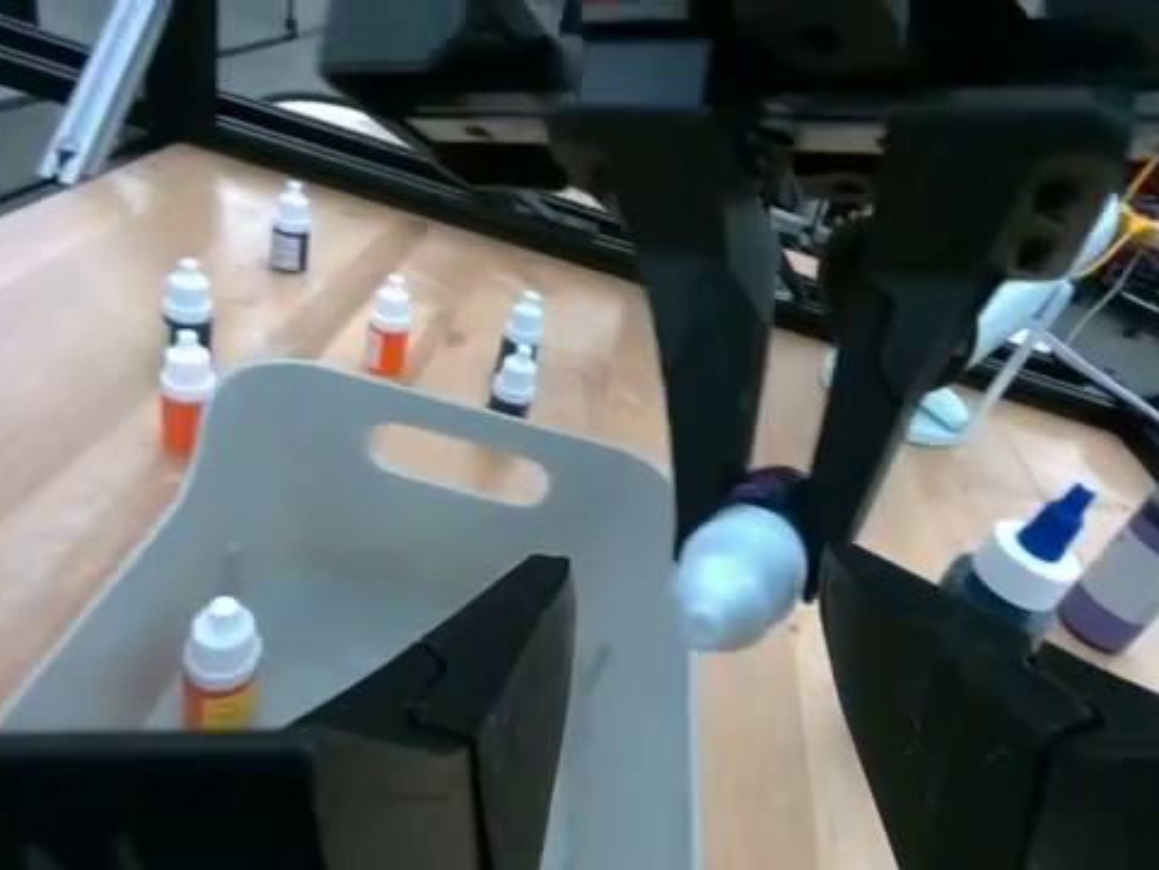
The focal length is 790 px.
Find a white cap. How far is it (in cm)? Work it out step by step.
Pixel: (220, 641)
Edge pixels: (213, 691), (235, 599)
Apparent size = √((235 - 213)² + (691 - 599)²) = 95 px
Actual size ≈ 2.5 cm
Depth = focal length × actual size / apparent size = 790 × 2.5 / 95 = 20.8 cm
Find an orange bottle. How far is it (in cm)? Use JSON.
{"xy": [189, 383], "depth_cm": 28.5}
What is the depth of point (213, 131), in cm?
52.8
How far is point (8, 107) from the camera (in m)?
2.43
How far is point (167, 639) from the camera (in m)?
0.21
